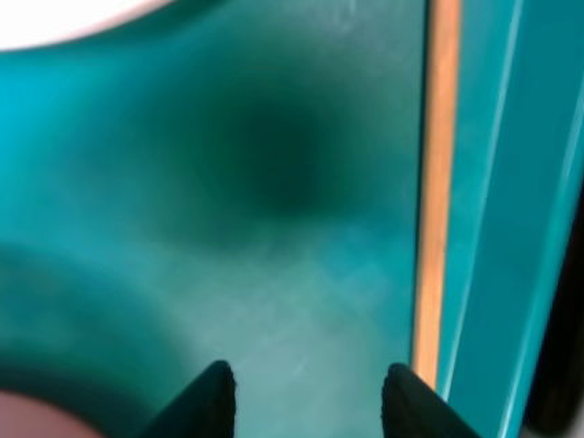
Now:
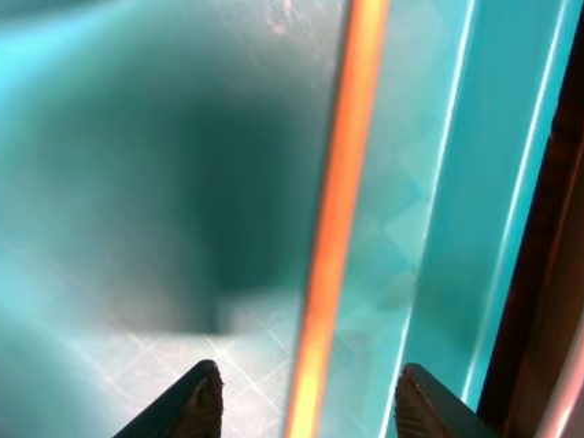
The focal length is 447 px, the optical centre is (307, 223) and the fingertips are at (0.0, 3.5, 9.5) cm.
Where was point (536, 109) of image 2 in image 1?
[583, 100]
